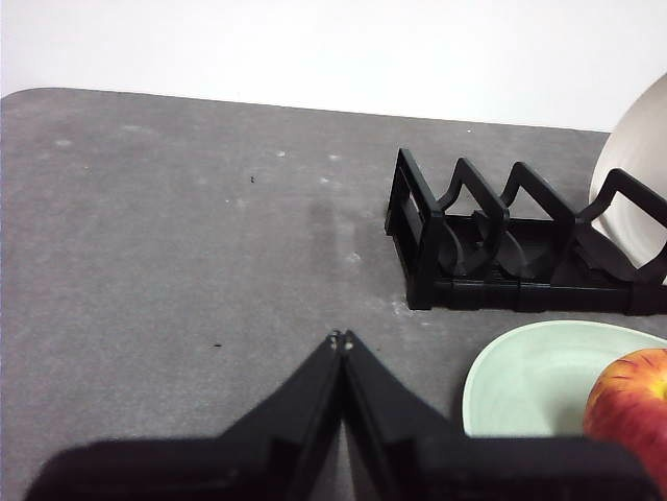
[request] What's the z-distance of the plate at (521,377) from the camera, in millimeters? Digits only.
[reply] 287
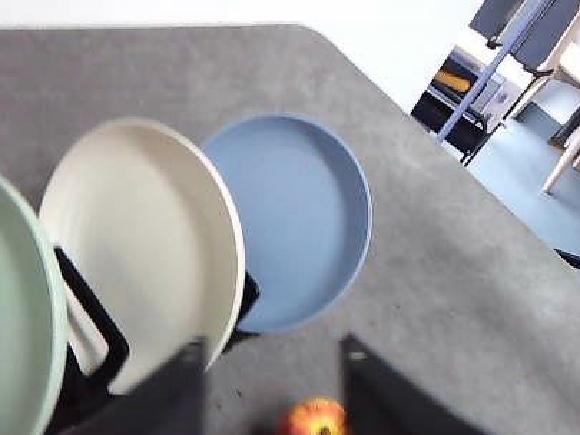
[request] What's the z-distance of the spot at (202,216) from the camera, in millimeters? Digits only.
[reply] 460
